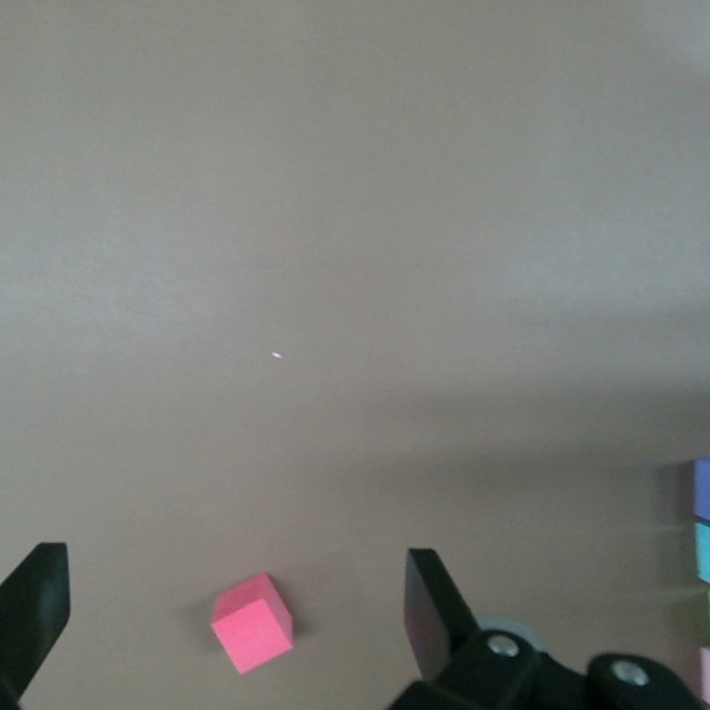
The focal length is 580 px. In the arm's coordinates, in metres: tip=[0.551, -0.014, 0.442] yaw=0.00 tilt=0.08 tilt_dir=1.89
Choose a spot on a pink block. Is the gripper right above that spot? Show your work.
Pink block: pixel (250, 624)
Where the gripper would land: (275, 413)
Gap right in the picture ≈ -0.027 m
Gap up in the picture ≈ -0.204 m
Picture right, in the arm's axes = (cos(yaw), sin(yaw)) = (cos(0.00), sin(0.00)) = (1.000, 0.000)
Picture up, in the arm's axes = (-sin(yaw), cos(yaw)) = (0.000, 1.000)
Move = gap right × picture right + gap up × picture up = -0.027 × (1.000, 0.000) + (-0.204) × (0.000, 1.000) = (-0.027, -0.204) m
Goal = tip + move = (0.551, -0.014) + (-0.027, -0.204) = (0.524, -0.218) m
Distance to move = √((-0.027)² + (-0.204)²) = 0.206 m
Lined up (within 0.02 m)? 0.206 ≥ 0.02, so no
